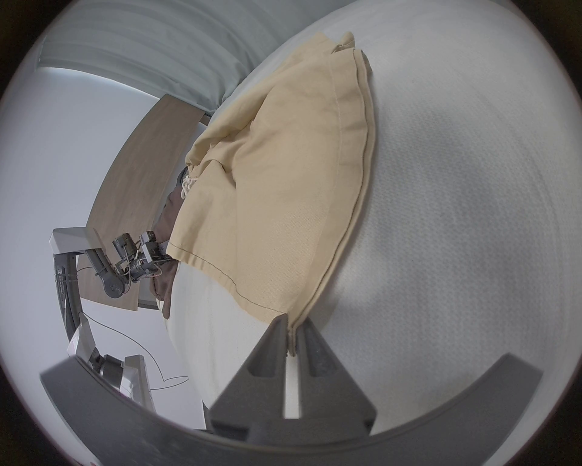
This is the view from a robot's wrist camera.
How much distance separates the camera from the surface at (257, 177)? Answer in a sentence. The picture puts the surface at (257, 177) at a depth of 13.8 cm.
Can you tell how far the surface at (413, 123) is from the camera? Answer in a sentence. The depth of the surface at (413, 123) is 6.1 cm.
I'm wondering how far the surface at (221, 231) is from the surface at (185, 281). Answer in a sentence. In the real scene, the surface at (185, 281) and the surface at (221, 231) are separated by 20.1 cm, point to point.
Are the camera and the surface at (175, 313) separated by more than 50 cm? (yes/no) no
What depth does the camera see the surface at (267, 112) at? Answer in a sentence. The depth of the surface at (267, 112) is 13.7 cm.
